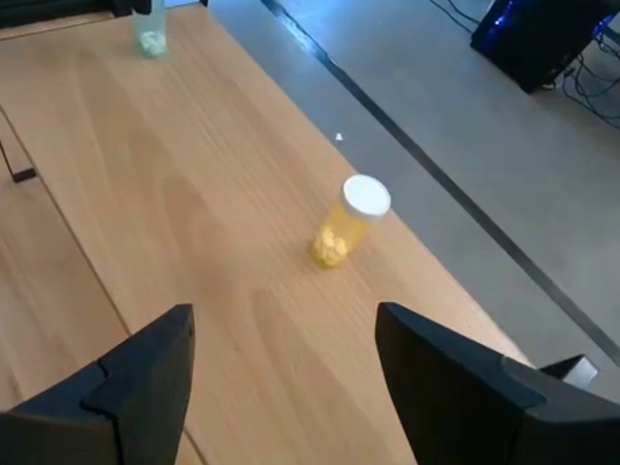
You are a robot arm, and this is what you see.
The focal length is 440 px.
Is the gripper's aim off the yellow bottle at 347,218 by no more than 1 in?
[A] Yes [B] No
B

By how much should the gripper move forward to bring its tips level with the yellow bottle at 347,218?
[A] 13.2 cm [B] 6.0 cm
A

